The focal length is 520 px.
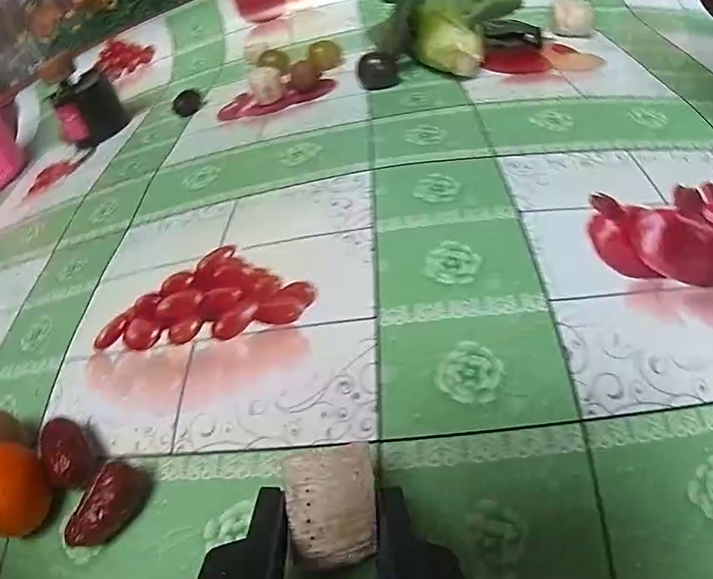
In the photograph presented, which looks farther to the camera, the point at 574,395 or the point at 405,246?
the point at 405,246

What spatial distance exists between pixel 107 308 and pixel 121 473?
100mm

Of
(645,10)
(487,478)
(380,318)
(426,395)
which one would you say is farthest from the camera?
(645,10)

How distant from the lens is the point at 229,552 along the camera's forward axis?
0.086 m

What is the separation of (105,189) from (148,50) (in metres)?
0.260

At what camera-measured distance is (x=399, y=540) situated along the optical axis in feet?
0.294

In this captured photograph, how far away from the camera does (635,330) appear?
0.148 metres

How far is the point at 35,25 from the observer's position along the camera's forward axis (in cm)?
105.1

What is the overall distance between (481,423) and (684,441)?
60 millimetres

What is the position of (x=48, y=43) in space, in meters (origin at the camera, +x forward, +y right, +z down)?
(1.077, -0.784, -0.692)

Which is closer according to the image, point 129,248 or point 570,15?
point 129,248

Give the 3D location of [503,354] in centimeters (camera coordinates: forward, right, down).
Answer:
(15.2, 4.5, 1.9)

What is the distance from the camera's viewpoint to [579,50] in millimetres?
324

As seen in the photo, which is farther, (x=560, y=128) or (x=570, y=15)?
(x=570, y=15)

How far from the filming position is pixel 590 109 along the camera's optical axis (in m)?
0.254

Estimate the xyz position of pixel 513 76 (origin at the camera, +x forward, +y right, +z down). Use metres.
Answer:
(0.300, 0.099, -0.138)

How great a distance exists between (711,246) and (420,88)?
20.1cm

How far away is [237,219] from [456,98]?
148 mm

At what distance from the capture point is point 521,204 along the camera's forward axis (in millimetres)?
202

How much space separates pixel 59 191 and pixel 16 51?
1190 mm

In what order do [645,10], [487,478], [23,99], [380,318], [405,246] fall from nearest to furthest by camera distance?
1. [487,478]
2. [380,318]
3. [405,246]
4. [645,10]
5. [23,99]

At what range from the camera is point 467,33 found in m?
0.297

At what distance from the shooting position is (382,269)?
0.619 ft
